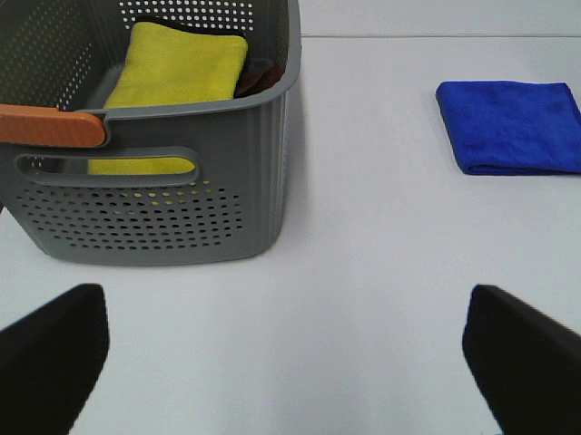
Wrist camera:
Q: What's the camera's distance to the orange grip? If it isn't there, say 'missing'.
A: 25.3 centimetres.
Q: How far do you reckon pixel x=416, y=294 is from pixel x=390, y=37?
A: 41.3 centimetres.
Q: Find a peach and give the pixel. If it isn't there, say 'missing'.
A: missing
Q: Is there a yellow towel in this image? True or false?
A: True.
